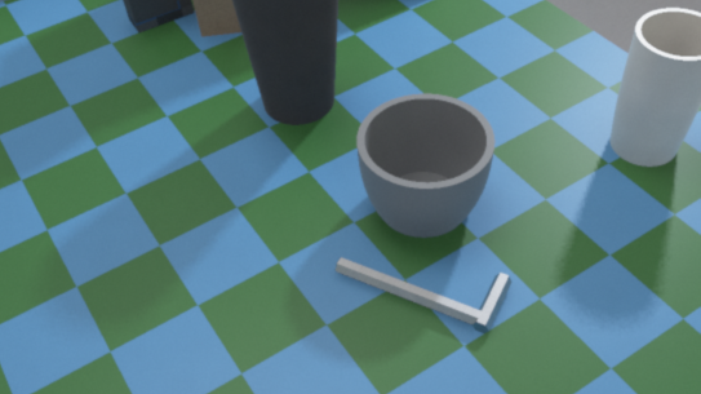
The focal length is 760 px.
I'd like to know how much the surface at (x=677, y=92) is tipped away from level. 89°
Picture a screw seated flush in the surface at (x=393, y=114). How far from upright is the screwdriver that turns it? 88°
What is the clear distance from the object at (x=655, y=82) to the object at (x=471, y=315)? 0.116 meters
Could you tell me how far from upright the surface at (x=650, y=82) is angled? 0°
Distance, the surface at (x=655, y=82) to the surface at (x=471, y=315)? 0.155 meters
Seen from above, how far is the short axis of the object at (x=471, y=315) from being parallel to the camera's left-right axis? 60°
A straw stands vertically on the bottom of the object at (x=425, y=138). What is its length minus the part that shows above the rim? 0.047 meters
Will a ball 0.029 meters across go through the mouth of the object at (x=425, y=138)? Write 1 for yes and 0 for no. 1
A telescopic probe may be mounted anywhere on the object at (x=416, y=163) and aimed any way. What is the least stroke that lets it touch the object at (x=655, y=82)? 0.082 meters
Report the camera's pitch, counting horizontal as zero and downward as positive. 47°
